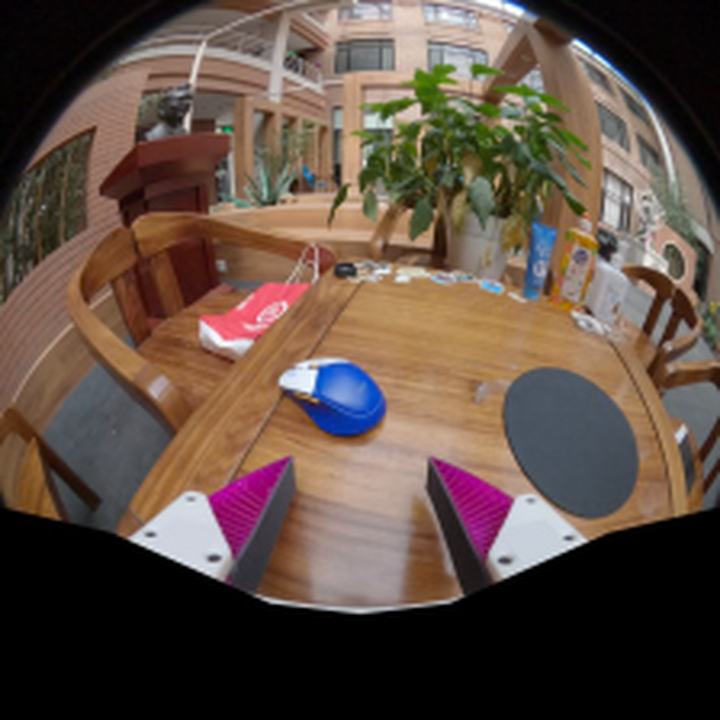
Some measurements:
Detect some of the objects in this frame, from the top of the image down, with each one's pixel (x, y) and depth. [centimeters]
- blue tube: [541, 236], 42.2 cm
- white plant pot: [477, 249], 85.7 cm
- orange bottle: [580, 249], 39.2 cm
- red and white bag: [233, 332], 57.2 cm
- wooden chair: [171, 374], 54.6 cm
- blue computer mouse: [345, 400], 23.3 cm
- black round mouse pad: [570, 438], 22.5 cm

